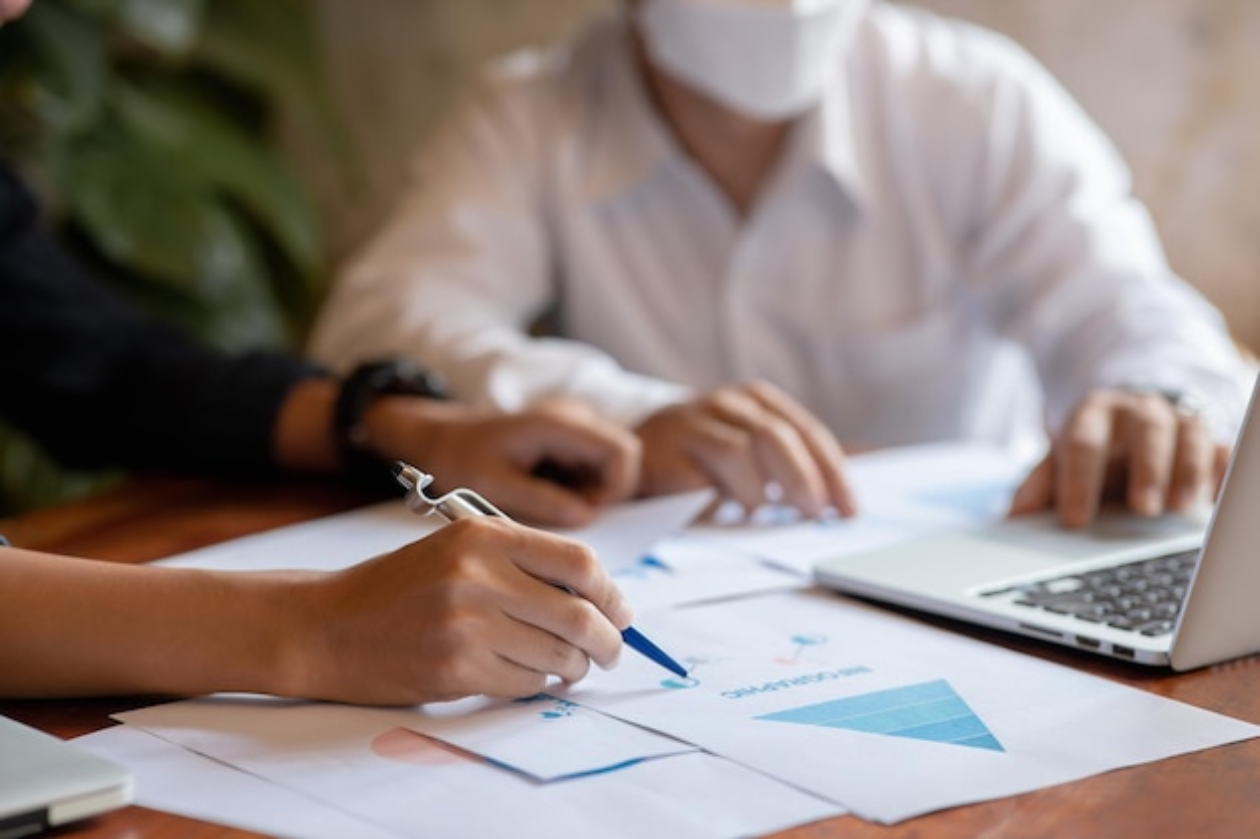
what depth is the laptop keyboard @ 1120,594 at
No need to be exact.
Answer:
100 centimeters.
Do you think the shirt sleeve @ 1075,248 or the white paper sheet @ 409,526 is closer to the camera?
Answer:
The white paper sheet.
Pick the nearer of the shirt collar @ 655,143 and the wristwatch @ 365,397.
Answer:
The wristwatch.
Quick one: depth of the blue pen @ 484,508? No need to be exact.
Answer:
93 centimeters.
